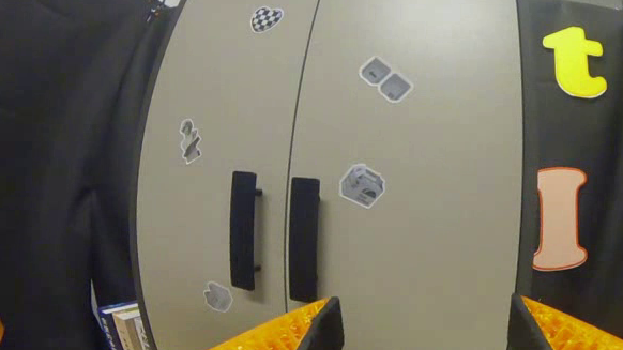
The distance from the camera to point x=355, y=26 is 38.5 centimeters.
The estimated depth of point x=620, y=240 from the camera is 63.2 centimeters.
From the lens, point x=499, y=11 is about 32.0 centimeters away.
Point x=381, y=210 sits 35.4 centimeters from the camera.
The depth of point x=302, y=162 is 39.1 centimeters.
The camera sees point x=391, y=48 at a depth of 36.6 centimeters.
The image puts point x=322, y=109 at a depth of 38.8 centimeters.
